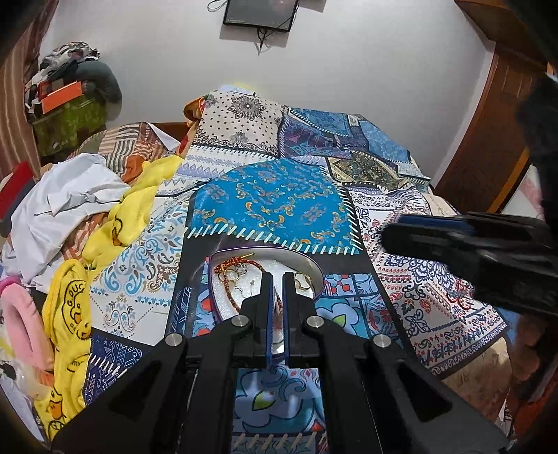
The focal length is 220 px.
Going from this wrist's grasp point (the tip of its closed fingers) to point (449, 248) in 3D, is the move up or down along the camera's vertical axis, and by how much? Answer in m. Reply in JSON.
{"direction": "up", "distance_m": 0.025}

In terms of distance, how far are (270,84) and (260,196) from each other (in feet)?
4.119

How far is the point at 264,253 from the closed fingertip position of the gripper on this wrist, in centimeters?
6.6

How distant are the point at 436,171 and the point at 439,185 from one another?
0.152 m

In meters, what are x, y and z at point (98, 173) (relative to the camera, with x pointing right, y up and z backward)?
(-0.598, 0.172, -0.503)

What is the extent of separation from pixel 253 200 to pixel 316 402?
8.87 inches

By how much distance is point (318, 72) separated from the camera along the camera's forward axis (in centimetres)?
113.5

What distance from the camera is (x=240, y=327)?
0.076m

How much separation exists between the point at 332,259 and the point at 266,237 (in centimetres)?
8.2

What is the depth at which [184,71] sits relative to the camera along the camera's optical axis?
100.5cm

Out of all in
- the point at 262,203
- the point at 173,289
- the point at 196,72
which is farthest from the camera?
the point at 196,72

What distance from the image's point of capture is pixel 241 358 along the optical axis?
0.212 feet

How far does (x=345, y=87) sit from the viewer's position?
1.218 meters

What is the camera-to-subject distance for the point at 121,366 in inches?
5.22

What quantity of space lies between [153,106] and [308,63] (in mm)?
1082

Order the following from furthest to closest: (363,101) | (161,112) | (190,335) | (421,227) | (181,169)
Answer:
(363,101), (161,112), (181,169), (190,335), (421,227)

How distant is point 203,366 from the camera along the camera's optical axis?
54 millimetres

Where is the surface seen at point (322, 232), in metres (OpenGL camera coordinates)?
(0.055, -0.009, -0.271)

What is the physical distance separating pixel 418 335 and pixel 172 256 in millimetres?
261

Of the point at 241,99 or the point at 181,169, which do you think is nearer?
the point at 181,169

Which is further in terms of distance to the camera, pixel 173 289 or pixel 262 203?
pixel 262 203

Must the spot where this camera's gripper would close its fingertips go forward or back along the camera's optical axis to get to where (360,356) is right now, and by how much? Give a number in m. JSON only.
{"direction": "back", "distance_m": 0.069}

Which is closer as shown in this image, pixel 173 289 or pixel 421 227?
pixel 421 227

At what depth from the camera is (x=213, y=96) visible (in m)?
0.499

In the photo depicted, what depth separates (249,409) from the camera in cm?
11.2

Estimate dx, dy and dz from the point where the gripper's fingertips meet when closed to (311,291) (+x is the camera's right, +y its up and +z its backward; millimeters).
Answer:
(27, -21, -44)

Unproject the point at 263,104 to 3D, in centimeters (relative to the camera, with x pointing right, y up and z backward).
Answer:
(-4.7, 34.5, -54.5)
